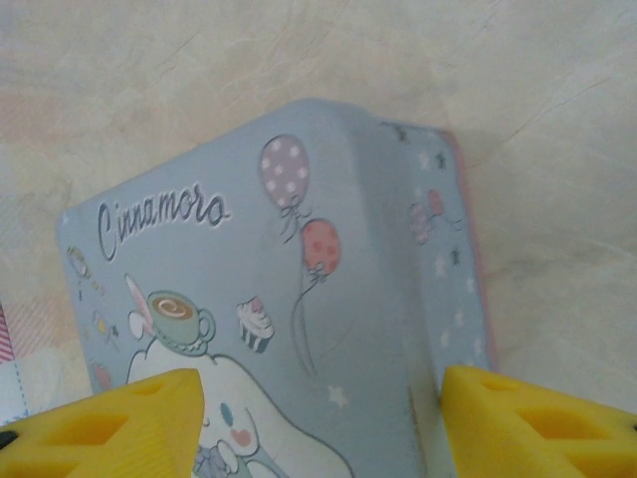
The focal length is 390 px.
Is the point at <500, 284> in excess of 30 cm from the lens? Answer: No
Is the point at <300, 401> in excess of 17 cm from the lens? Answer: No
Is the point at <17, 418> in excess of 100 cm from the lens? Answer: No
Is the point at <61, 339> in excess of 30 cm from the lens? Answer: Yes
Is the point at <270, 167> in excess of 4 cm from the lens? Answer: Yes
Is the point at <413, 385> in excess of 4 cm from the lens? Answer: Yes
